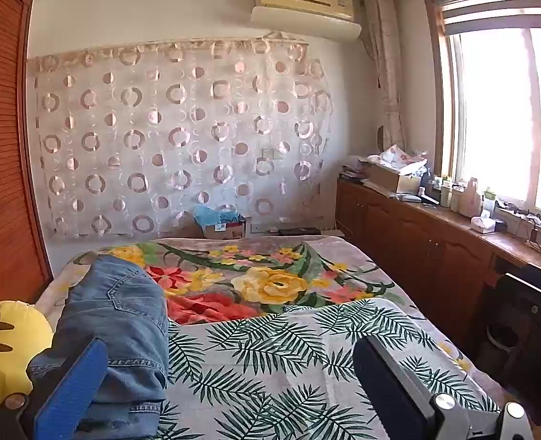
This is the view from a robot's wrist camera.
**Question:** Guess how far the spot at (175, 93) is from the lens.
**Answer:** ~6.0 feet

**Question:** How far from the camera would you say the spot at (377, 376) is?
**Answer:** ~0.3 feet

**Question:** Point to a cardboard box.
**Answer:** (222, 225)

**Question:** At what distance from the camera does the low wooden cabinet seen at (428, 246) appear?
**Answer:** ~4.9 feet

